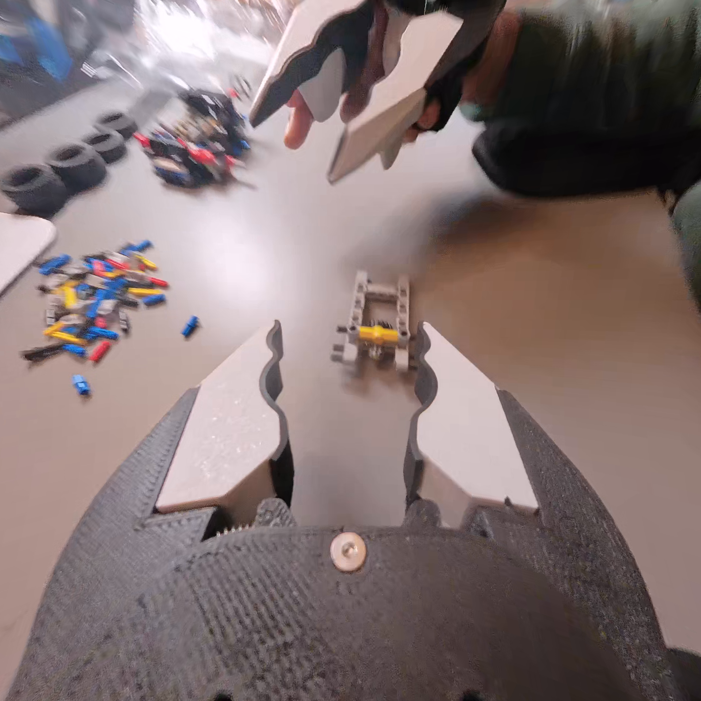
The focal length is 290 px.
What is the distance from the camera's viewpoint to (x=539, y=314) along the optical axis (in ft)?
0.730

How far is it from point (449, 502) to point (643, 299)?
0.900 feet

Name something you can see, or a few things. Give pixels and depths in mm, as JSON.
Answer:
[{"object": "grey table", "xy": [246, 242], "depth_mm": 257}]

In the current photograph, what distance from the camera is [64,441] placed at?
173mm

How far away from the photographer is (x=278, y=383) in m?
0.108

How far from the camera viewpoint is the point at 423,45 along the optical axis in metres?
0.154

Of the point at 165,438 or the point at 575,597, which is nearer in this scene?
the point at 575,597

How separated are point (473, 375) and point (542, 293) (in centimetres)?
18.3

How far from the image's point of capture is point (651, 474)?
0.549 ft

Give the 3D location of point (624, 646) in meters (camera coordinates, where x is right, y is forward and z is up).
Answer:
(0.041, 0.044, -0.044)

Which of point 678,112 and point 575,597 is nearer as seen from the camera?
point 575,597

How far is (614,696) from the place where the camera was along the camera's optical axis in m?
0.037

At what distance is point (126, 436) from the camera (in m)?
0.175

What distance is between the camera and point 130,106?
0.376 metres

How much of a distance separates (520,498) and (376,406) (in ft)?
0.412

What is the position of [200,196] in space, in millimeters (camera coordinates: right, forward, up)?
(-147, 288, 150)

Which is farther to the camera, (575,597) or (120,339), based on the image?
(120,339)

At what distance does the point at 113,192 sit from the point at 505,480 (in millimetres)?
396
